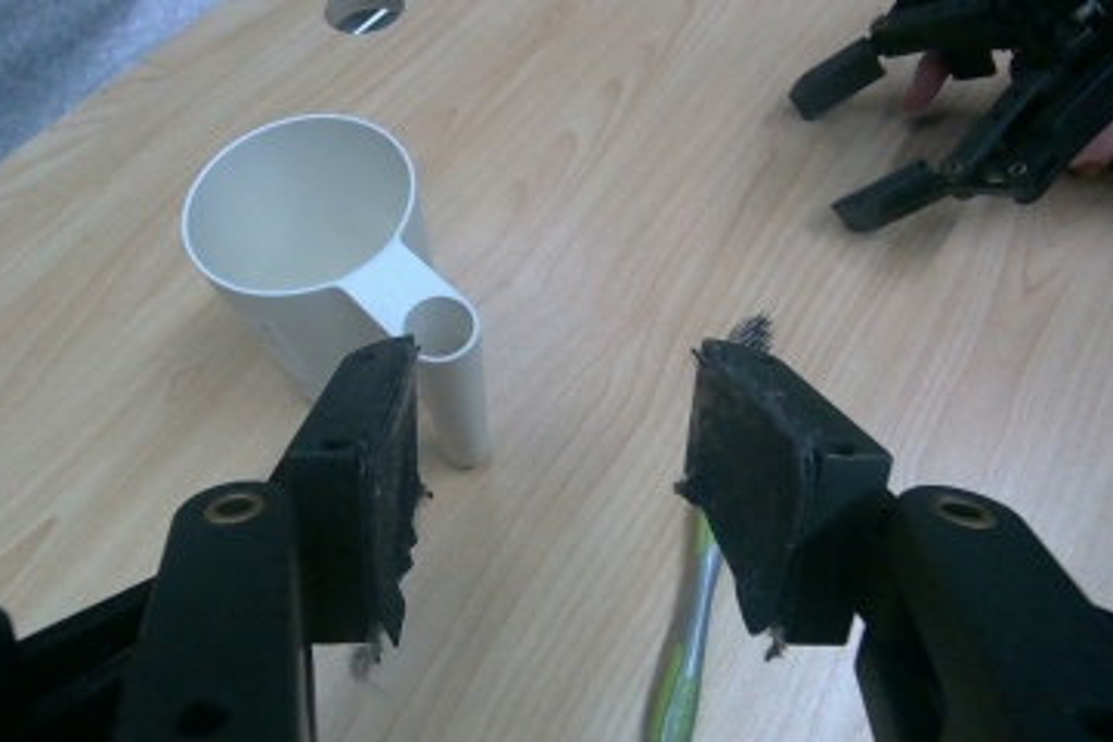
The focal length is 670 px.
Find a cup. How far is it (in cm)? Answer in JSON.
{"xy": [301, 221], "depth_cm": 25.8}
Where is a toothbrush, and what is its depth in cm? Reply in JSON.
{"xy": [678, 694], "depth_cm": 21.9}
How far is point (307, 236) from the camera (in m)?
0.265
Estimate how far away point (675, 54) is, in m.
0.375
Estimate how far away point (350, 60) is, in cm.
38.8
